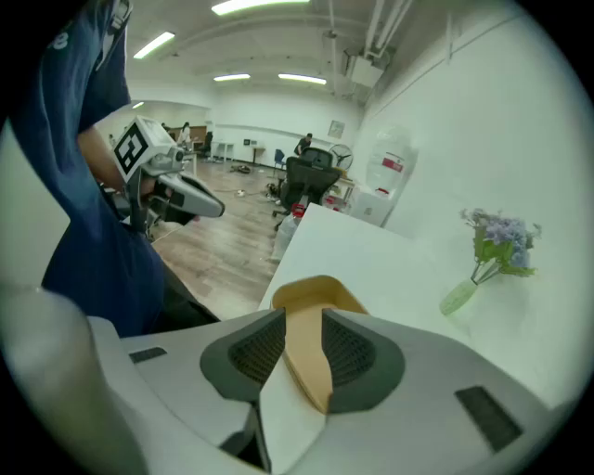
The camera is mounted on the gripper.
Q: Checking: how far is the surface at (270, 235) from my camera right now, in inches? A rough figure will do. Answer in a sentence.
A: From where the picture was taken, the surface at (270, 235) is about 69 inches away.
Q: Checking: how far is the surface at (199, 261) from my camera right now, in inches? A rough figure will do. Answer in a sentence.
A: From where the picture was taken, the surface at (199, 261) is about 45 inches away.
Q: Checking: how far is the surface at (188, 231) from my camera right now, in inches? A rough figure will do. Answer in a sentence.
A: From where the picture was taken, the surface at (188, 231) is about 55 inches away.
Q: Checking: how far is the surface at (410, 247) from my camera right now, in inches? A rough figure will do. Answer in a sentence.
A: From where the picture was taken, the surface at (410, 247) is about 23 inches away.
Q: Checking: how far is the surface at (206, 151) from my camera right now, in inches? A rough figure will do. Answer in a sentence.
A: From where the picture was taken, the surface at (206, 151) is about 170 inches away.
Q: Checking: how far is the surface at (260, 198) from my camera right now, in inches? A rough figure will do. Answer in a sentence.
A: From where the picture was taken, the surface at (260, 198) is about 103 inches away.
